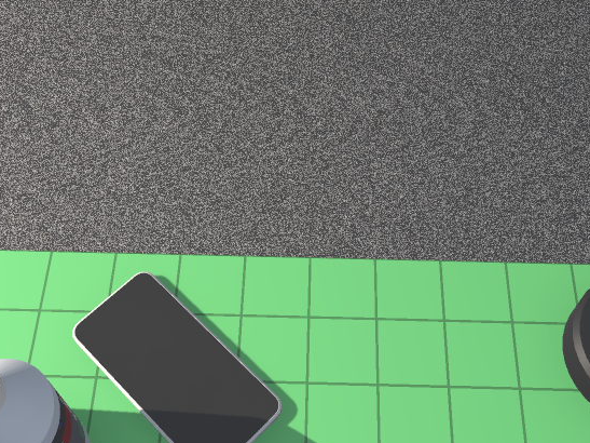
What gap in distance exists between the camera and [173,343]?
618 millimetres

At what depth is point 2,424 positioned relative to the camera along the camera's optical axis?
475 millimetres

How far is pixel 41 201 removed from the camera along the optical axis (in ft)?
4.799

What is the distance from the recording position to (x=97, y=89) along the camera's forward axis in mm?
1584

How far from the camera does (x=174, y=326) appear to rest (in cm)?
62.4

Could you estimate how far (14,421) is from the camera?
48.0 cm

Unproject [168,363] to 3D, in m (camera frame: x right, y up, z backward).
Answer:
(-0.092, -0.103, -0.610)

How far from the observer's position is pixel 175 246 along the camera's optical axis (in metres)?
1.417

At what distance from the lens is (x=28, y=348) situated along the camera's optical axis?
2.052ft

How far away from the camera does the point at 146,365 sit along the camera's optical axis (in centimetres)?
61.0
